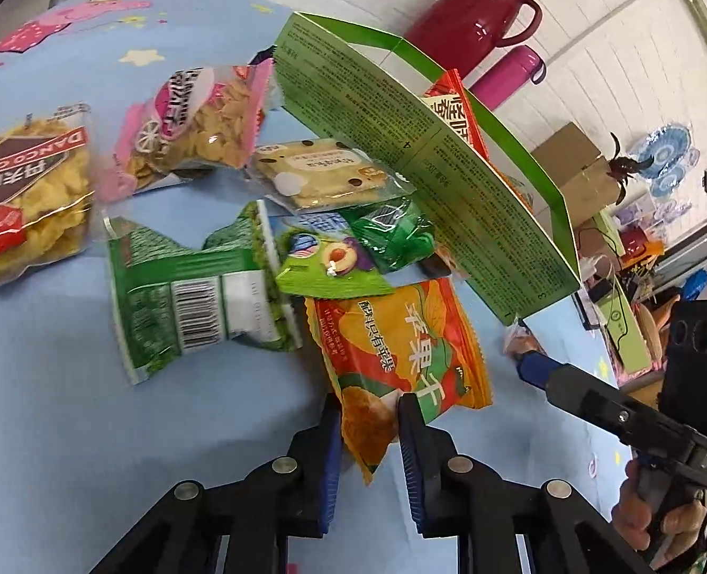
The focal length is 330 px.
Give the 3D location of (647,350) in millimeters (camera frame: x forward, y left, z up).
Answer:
(673, -888, -165)

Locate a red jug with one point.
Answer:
(477, 11)

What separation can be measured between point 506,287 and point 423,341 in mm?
109

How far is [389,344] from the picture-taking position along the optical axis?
0.408ft

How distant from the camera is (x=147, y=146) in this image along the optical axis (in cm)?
11.2

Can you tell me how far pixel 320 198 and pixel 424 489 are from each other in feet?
0.41

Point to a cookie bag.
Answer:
[16, 197]

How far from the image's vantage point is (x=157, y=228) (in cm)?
12.1

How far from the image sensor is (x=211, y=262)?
0.09 meters

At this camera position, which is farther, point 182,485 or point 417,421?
point 417,421

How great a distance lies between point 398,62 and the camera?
328mm

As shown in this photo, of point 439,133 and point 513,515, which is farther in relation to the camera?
point 439,133

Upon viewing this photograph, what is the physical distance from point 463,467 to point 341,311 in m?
0.07

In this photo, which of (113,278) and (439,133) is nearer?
(113,278)

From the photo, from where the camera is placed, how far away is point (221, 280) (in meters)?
0.10

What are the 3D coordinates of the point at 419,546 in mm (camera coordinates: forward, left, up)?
(109, -28, -114)

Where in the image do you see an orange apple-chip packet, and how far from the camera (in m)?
[397,355], 0.124 m

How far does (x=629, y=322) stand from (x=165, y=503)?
1.02 metres

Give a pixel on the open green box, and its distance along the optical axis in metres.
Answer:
[424, 160], 0.190 metres

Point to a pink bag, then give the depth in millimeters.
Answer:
(196, 123), 114 millimeters

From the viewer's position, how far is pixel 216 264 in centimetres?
9.5

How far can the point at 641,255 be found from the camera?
3.779 feet

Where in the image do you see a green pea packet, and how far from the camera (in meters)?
(196, 292), 0.092 meters
